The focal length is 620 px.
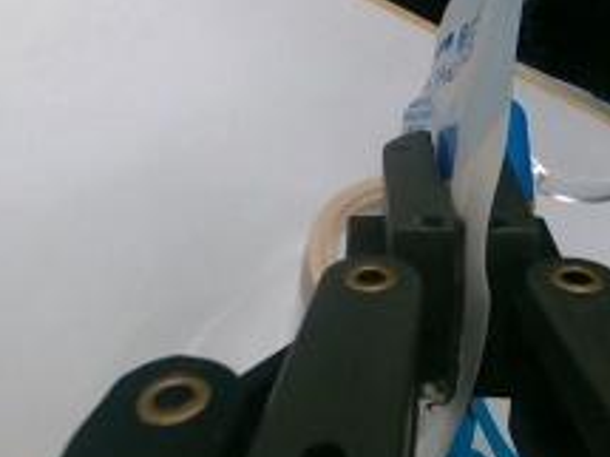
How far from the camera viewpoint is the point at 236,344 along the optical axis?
280mm

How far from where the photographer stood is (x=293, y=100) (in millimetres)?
388

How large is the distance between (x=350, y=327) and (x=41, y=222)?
27.1 cm

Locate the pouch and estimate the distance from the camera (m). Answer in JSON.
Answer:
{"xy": [486, 83], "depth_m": 0.091}

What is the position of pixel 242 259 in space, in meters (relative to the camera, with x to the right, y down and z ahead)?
(-0.029, 0.015, 0.309)

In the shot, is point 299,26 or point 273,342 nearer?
point 273,342

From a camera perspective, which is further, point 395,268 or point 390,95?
point 390,95

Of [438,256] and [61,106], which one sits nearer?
[438,256]

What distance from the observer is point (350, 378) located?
0.06 meters

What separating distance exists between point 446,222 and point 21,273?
0.25 m

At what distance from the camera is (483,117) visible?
91 mm

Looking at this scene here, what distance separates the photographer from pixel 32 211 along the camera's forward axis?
312mm

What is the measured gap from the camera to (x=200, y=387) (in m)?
0.07

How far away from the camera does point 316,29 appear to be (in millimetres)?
442

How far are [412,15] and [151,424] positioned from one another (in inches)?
18.32

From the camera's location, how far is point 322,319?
71 millimetres

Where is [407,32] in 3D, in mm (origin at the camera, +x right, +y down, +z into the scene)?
(79, -150, 459)

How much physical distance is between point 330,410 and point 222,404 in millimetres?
12
